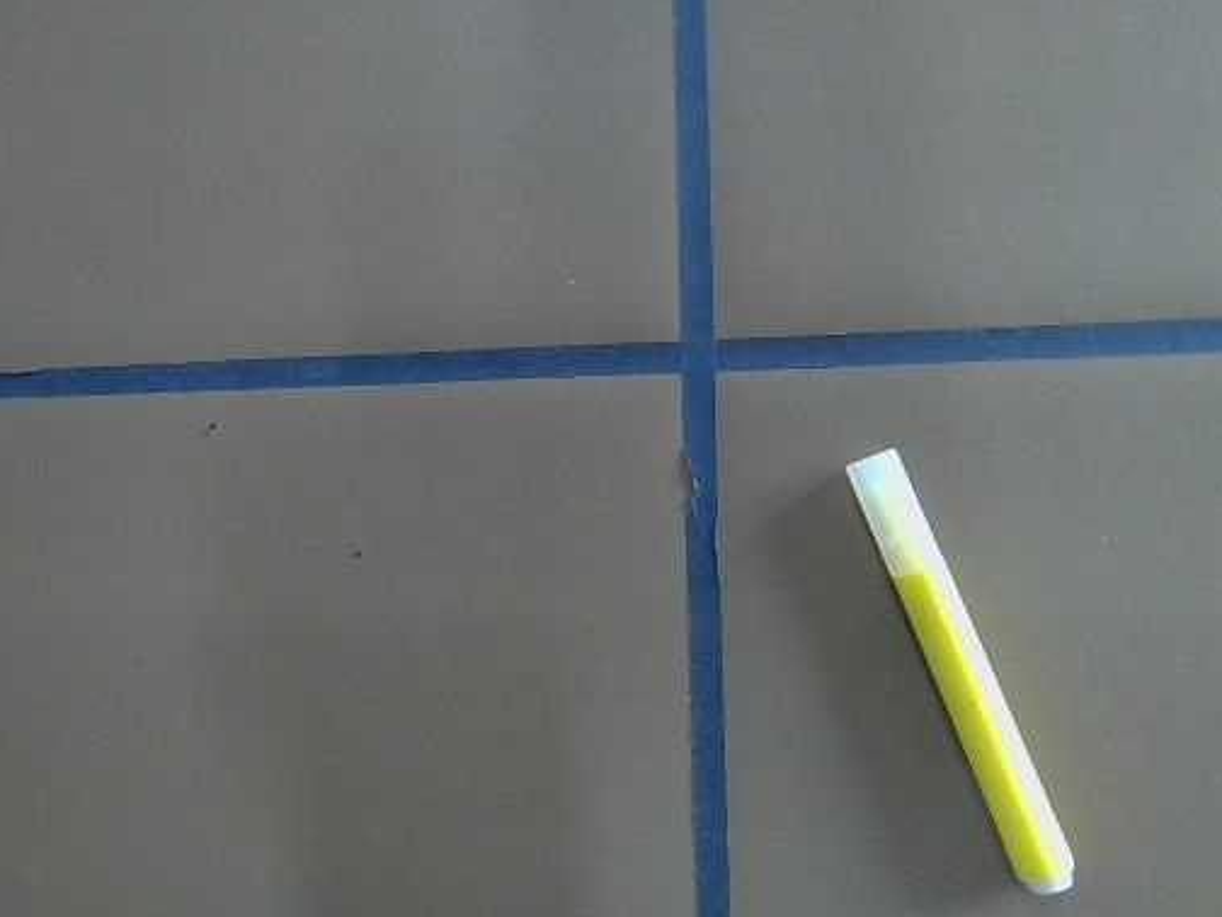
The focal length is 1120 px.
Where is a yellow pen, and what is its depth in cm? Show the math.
Position in the image: (1036, 847)
Endpoints: (872, 457), (1055, 891)
Span in the image = sqrt((1055 - 872)**2 + (891 - 457)**2) = 471 px
True span ~ 13.1 cm
Distance = focal length * true span / span in the image = 1120 * 13.1 / 471 = 31.2 cm
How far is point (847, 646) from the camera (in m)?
0.337
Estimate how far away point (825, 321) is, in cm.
34.3
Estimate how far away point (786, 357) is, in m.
0.344
